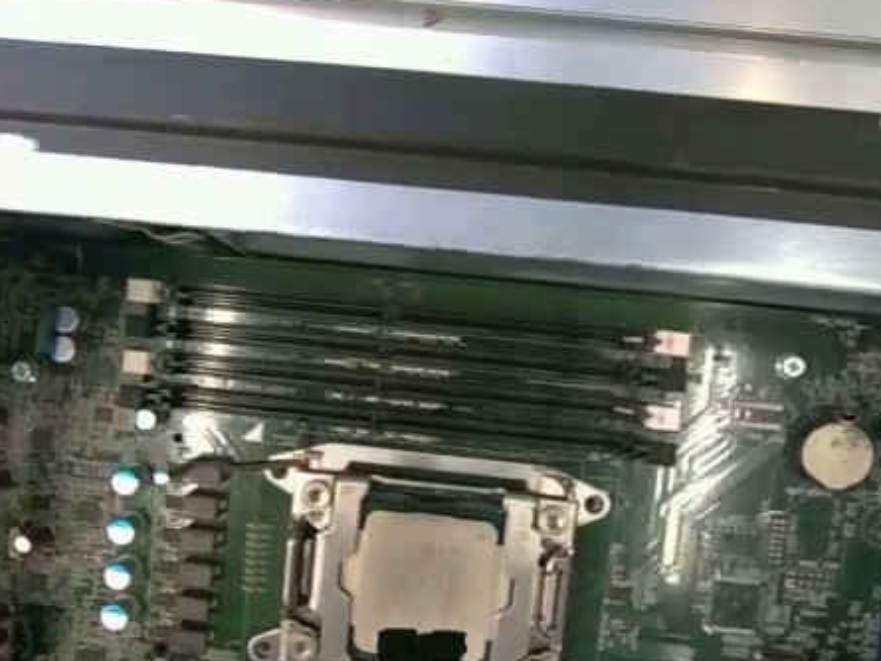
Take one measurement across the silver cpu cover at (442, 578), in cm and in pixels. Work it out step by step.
Physical size ≈ 8.3 cm
Endpoints: (286, 562), (568, 592)
Size in the image = √((568 - 286)² + (592 - 562)²) = 284 px
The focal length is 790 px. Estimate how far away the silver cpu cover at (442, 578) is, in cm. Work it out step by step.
Distance from the camera = focal length · physical size / size in the image = 790 · 8.3 / 284 = 23.1 cm
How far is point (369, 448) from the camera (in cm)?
23.5
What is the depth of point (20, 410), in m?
0.242
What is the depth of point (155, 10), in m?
0.260
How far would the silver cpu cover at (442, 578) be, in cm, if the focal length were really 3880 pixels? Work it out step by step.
Distance from the camera = focal length · physical size / size in the image = 3880 · 8.3 / 284 = 113.4 cm
